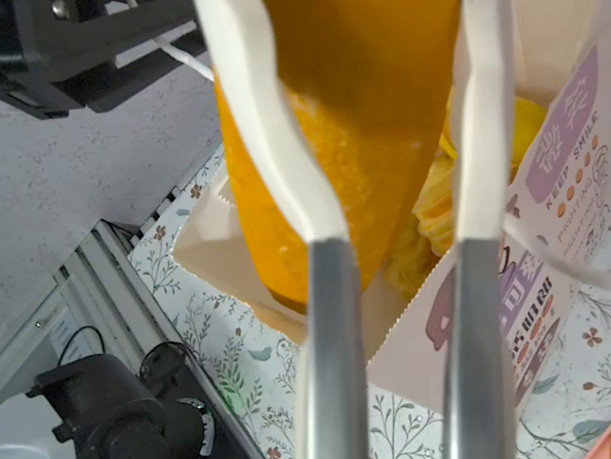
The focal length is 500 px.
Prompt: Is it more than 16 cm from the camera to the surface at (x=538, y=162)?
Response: yes

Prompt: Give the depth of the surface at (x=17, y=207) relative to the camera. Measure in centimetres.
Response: The depth is 64.9 cm.

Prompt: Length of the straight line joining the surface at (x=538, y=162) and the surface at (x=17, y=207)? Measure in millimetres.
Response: It's about 601 mm.

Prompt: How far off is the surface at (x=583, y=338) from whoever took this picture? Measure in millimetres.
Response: Somewhere near 367 mm.

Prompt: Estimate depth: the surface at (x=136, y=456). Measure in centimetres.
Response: 42.4 cm.

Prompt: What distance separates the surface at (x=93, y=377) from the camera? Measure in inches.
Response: I'd estimate 16.8 in.

